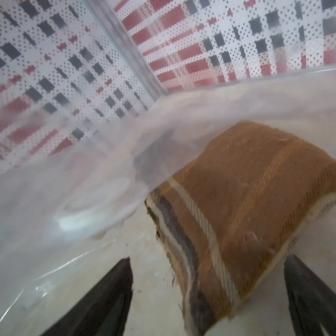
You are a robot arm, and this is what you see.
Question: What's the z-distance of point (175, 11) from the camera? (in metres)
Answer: 0.382 m

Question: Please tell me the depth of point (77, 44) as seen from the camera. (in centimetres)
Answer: 47.1 cm

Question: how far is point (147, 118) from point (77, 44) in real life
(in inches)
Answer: 8.2 in

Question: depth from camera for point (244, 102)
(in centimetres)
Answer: 30.9 cm

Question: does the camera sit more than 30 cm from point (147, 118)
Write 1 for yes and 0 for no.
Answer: 1

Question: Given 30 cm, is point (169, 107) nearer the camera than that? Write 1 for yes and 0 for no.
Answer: 0

